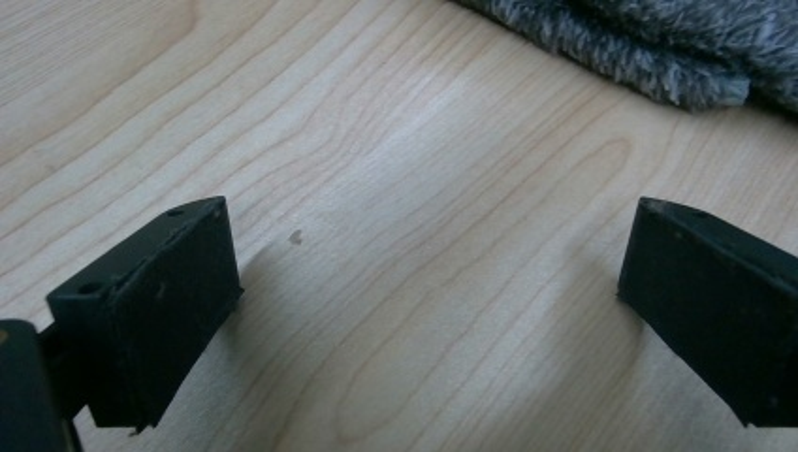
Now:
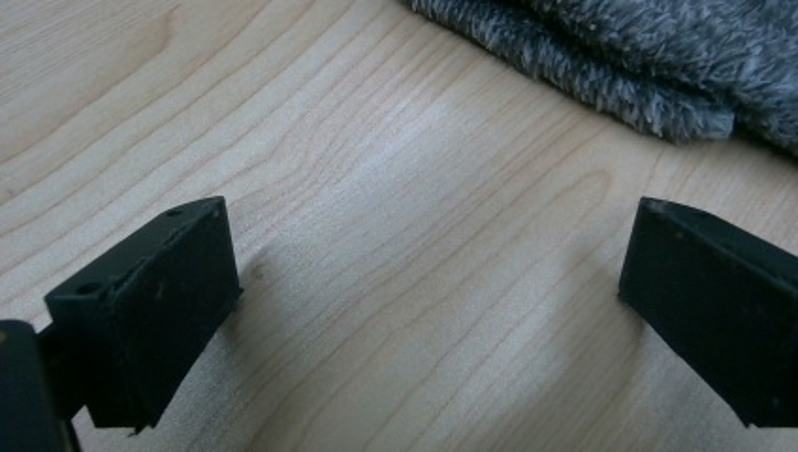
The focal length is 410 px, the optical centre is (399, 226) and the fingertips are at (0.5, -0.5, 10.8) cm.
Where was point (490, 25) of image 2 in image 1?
[510, 1]
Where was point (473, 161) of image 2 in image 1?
[498, 130]
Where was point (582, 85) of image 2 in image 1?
[601, 57]
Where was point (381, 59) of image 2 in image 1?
[404, 37]
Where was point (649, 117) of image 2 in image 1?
[667, 86]
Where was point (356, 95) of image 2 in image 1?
[383, 70]
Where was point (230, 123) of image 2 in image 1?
[261, 99]
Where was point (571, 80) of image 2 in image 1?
[590, 52]
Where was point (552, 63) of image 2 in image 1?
[571, 36]
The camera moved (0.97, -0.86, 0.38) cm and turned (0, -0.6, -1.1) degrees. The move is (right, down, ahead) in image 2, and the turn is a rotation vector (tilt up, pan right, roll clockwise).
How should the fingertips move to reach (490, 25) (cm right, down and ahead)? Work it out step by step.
Same point in image 1: (510, 1)
Lens distortion: small
Without the rotation = (510, 1) rotated by (0, 0.6, 1.1) degrees = (519, 3)
Parallax in x = 519 - 490 = 29 px
Pixels from centre = 519 - 399 = 120 px
Depth = (focal length · move right - pixels from centre · move ahead) / parallax = (410 · 0.97 - 120 · 0.38) / 29 = (397.7 - 45.6) / 29 = 352.1 / 29 = 12.1 cm
Right of the camera = (x - centre x) · depth / focal length = (490 - 399) · 12.1 / 410 = 2.7 cm
Down from the camera = (y - centre y) · depth / focal length = (25 - 226) · 12.1 / 410 = -5.9 cm
From the fingertips = (right, down, depth) - fingertips = (2.7, -5.9, 12.1) - (0.5, -0.5, 10.8) = (2.2, -5.4, 1.3) cm
Between the fingers? no
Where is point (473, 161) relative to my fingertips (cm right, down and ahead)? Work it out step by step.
Same point in image 1: (498, 130)
Lens distortion: small
Without the rotation = (498, 130) rotated by (0, 0.6, 1.1) degrees = (504, 132)
Parallax in x = 504 - 473 = 31 px
Pixels from centre = 504 - 399 = 105 px
Depth = (focal length · move right - pixels from centre · move ahead) / parallax = (410 · 0.97 - 105 · 0.38) / 31 = (397.7 - 39.9) / 31 = 357.8 / 31 = 11.5 cm
Right of the camera = (x - centre x) · depth / focal length = (473 - 399) · 11.5 / 410 = 2.1 cm
Down from the camera = (y - centre y) · depth / focal length = (161 - 226) · 11.5 / 410 = -1.8 cm
From the fingertips = (right, down, depth) - fingertips = (2.1, -1.8, 11.5) - (0.5, -0.5, 10.8) = (1.6, -1.3, 0.7) cm
Between the fingers? maybe
